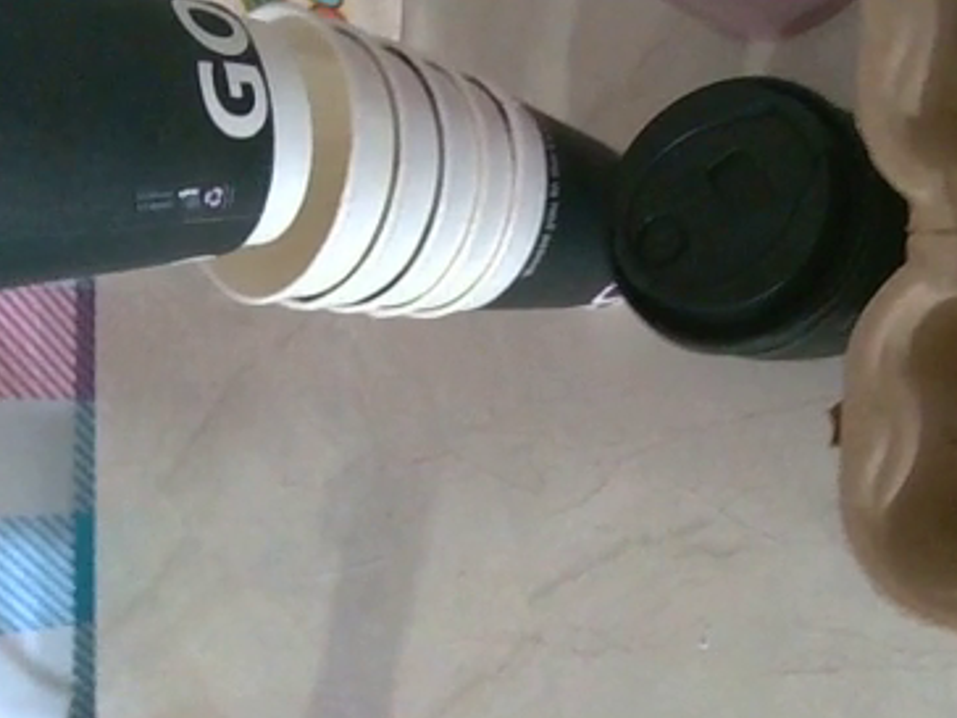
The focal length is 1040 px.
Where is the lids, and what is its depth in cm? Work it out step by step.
Position in the image: (750, 214)
Endpoints: (746, 357), (769, 76)
Size in pixels = √((769 − 746)² + (357 − 76)²) = 282 px
Physical size ≈ 8.6 cm
Distance from the camera = focal length × physical size ÷ size in pixels = 1040 × 8.6 ÷ 282 = 31.7 cm
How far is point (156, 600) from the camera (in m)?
0.70
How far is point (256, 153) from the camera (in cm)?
25.4
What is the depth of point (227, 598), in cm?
64.1
